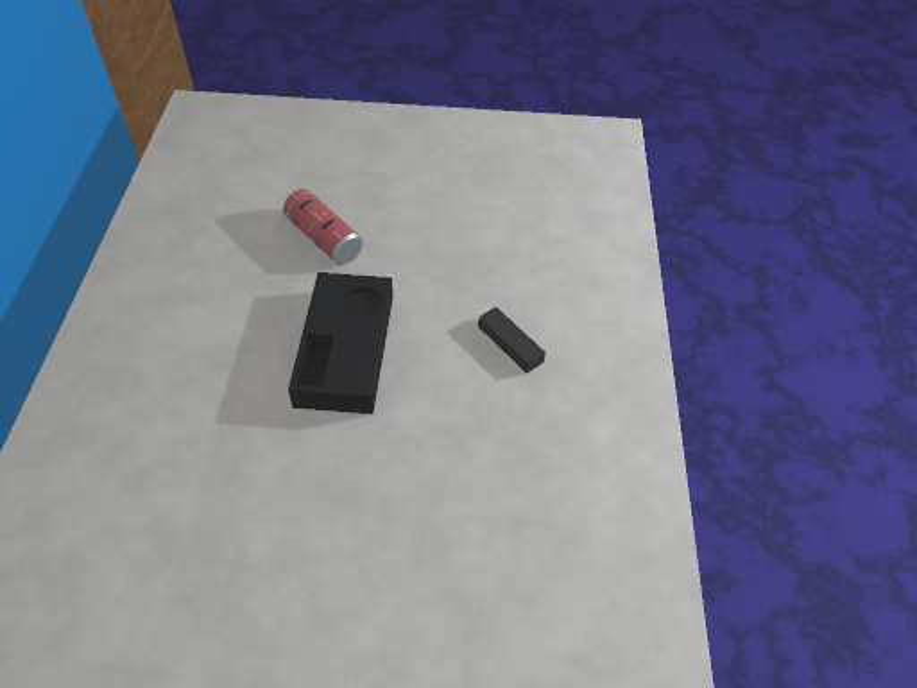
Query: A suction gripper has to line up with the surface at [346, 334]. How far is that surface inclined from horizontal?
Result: 0 degrees
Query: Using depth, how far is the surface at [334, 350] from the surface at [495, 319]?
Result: 0.223 m
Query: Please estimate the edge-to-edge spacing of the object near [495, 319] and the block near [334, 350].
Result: 0.124 m
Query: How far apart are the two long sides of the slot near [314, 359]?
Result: 0.036 m
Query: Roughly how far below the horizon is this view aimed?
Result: 52 degrees
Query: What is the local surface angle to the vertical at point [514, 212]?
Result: 90 degrees
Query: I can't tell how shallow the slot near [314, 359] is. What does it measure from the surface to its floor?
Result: 0.038 m
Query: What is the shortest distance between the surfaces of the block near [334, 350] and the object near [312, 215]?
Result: 0.042 m
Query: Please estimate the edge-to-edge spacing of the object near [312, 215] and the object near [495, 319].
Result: 0.214 m
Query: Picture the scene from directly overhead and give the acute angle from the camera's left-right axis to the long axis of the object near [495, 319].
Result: 51 degrees
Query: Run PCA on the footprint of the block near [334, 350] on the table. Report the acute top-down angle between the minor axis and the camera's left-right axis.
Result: 2 degrees
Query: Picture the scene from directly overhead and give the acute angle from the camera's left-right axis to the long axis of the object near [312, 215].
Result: 48 degrees
